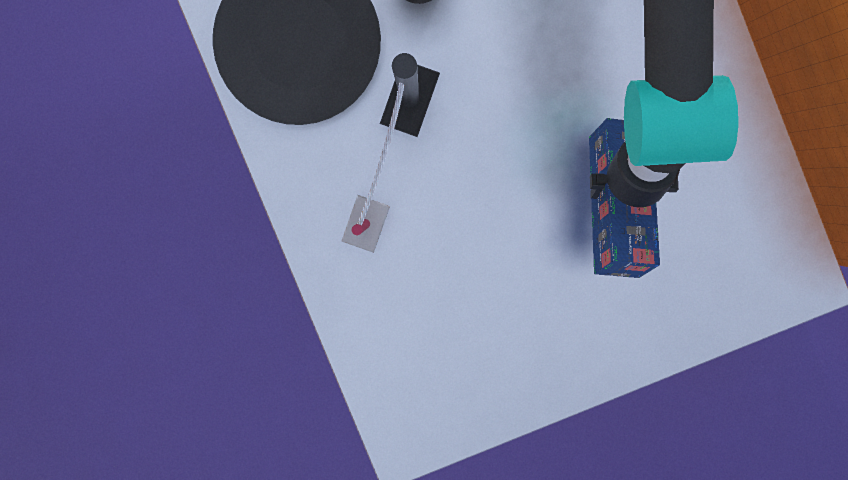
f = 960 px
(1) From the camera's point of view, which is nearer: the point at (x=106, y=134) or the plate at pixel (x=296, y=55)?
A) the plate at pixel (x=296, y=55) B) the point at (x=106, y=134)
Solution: A
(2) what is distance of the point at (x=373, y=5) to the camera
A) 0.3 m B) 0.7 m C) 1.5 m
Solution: C
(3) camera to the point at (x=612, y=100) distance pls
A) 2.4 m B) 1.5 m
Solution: B
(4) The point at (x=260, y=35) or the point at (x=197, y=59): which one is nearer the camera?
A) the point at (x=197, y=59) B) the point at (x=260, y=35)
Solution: B
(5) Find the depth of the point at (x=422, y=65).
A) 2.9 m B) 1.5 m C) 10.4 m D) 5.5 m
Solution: B
